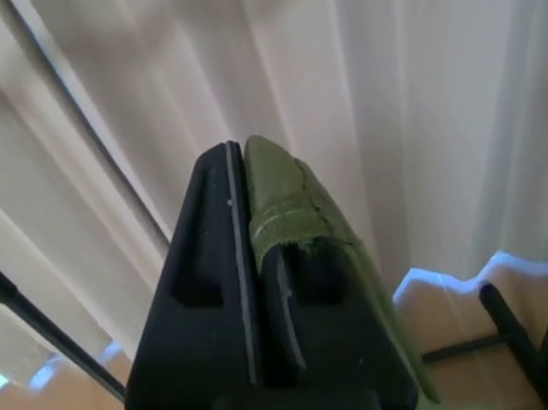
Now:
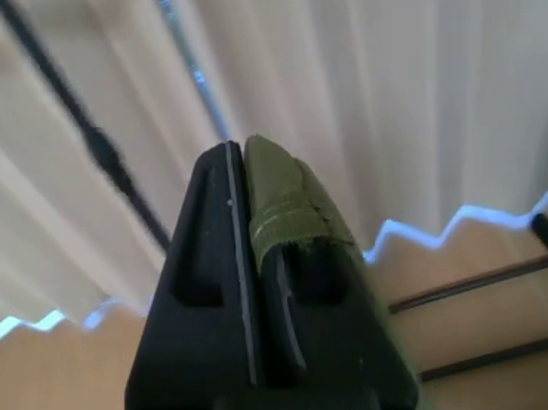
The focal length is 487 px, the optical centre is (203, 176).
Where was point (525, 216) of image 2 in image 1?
[472, 282]
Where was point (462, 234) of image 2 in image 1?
[412, 297]
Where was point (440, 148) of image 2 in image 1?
[377, 224]
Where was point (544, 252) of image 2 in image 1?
[491, 326]
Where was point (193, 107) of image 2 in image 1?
[112, 187]
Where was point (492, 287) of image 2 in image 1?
[437, 362]
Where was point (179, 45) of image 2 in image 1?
[88, 132]
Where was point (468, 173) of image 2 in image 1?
[413, 243]
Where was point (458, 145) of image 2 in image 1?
[398, 218]
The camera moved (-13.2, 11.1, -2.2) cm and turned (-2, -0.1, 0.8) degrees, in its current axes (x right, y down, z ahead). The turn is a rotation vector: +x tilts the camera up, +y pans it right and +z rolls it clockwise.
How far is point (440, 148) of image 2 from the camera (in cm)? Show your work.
Match in image 1: (377, 224)
Lens distortion: small
Corrected for the turn = (377, 224) rotated by (2, 0.1, -0.8) degrees = (378, 204)
Parallax in x = 378 - 440 = -62 px
Pixels from centre = 378 - 203 = 175 px
Depth = (focal length * move right - pixels from centre * move ahead) / parallax = (487 * (-13.2) - 175 * (-2.2)) / (-62) = (-6428.4 - (-385)) / (-62) = -6043.4 / (-62) = 97.5 cm
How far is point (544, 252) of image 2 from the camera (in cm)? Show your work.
Match in image 1: (491, 326)
Lens distortion: small
Corrected for the turn = (491, 326) rotated by (2, 0.1, -0.8) degrees = (491, 304)
Parallax in x = 491 - 544 = -53 px
Pixels from centre = 491 - 203 = 288 px
Depth = (focal length * move right - pixels from centre * move ahead) / parallax = (487 * (-13.2) - 288 * (-2.2)) / (-53) = (-6428.4 - (-633.6)) / (-53) = -5794.8 / (-53) = 109.3 cm
